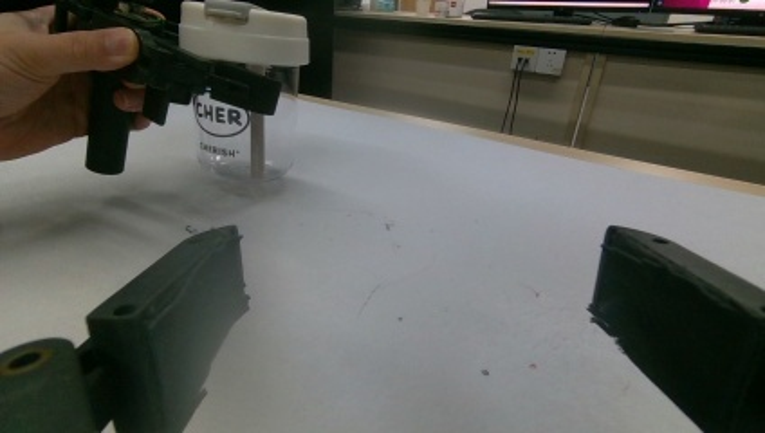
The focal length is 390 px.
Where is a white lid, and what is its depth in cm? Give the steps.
Pixel: (231, 31)
Edge pixels: (181, 24), (308, 41)
Size in pixels = sqrt((308 - 181)^2 + (41 - 24)^2) = 128 px
Physical size: about 7.5 cm
Distance = focal length * physical size / size in pixels = 390 * 7.5 / 128 = 22.9 cm
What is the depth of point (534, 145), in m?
0.489
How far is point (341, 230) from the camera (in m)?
0.262
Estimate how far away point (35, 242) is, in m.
0.240
